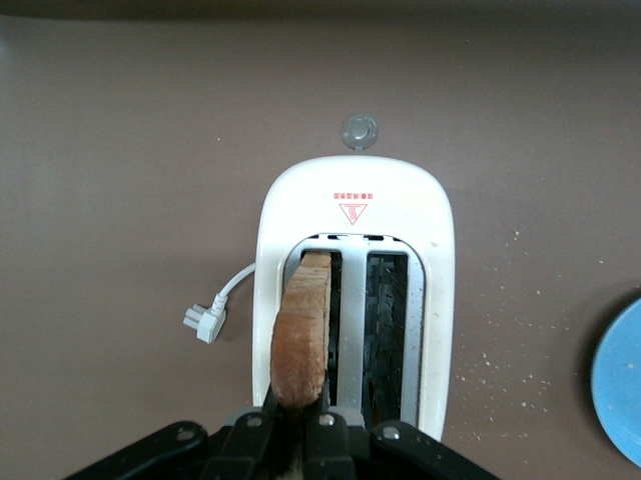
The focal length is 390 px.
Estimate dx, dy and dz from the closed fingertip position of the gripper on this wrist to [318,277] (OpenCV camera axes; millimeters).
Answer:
(8, -46, 21)

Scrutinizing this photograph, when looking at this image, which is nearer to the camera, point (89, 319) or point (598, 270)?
point (598, 270)

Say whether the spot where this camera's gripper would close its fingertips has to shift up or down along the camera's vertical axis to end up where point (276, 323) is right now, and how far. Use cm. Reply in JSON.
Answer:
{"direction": "up", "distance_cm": 3.4}

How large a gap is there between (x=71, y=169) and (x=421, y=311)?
39.0 cm

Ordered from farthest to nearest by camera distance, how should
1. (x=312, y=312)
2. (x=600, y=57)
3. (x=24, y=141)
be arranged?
1. (x=24, y=141)
2. (x=600, y=57)
3. (x=312, y=312)

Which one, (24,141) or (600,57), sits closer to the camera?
(600,57)

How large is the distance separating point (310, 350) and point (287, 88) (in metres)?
0.329

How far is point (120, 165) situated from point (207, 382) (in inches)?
9.80

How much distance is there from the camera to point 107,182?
409 millimetres

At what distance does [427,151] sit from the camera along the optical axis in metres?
0.390

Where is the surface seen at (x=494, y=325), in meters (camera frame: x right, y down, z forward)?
(0.175, 0.083, 0.396)

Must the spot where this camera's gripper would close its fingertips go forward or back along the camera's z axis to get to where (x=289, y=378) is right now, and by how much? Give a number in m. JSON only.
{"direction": "back", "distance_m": 0.037}

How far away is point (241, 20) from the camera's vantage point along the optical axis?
0.392 metres

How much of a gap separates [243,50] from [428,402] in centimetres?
36.5

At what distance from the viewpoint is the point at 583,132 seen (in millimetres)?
381

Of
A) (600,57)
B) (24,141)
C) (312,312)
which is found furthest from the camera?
(24,141)

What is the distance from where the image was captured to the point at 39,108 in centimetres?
40.8

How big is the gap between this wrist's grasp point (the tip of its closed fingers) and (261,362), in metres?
0.091

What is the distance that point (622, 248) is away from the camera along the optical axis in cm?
38.5

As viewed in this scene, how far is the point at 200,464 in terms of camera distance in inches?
4.23

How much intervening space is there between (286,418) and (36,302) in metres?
0.422

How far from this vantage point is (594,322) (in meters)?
0.390

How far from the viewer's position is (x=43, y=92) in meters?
0.407

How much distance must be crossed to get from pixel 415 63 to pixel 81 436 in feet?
1.757

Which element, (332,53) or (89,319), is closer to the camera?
(332,53)

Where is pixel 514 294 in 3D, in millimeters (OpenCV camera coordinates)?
(194, 51, 393)

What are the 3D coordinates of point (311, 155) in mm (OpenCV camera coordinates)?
(-12, -91, 396)
